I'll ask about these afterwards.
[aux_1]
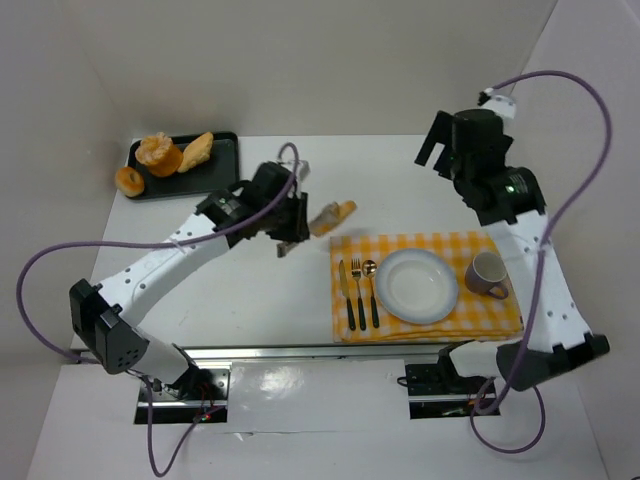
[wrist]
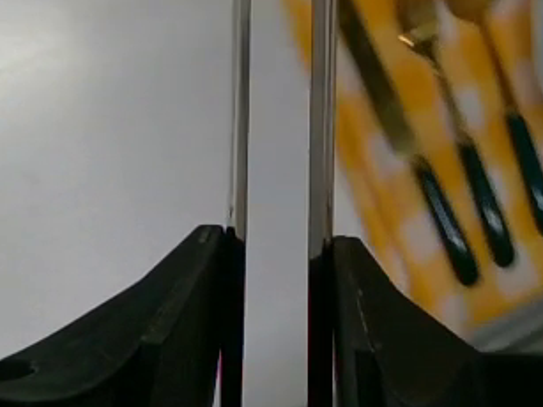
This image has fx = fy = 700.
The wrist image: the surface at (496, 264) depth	408 mm.
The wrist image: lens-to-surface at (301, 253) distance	384 mm.
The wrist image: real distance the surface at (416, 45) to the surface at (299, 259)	132 mm.
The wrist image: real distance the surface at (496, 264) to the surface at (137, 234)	208 mm.
